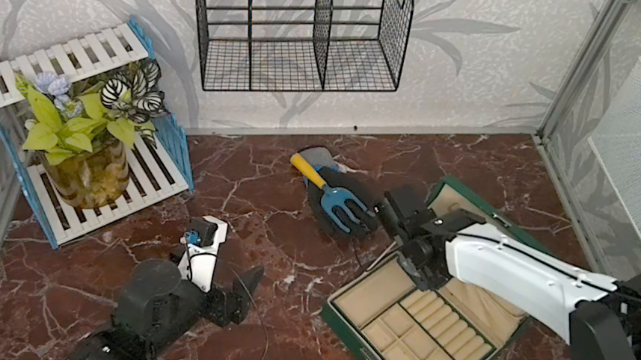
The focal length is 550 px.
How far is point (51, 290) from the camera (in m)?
0.985
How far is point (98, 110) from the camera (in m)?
0.915
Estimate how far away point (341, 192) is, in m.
1.102
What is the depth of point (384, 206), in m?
0.774
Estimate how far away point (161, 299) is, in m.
0.607
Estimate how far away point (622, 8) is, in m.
1.000
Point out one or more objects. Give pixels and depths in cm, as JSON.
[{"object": "white blue slatted crate", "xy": [159, 168], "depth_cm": 114.3}, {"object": "potted plant glass vase", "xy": [84, 134], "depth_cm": 88.1}, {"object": "black wire basket", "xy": [261, 27], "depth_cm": 107.8}]
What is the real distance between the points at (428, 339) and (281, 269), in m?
0.284
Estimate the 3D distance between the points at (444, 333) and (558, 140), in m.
0.629
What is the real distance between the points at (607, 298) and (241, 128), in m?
0.883
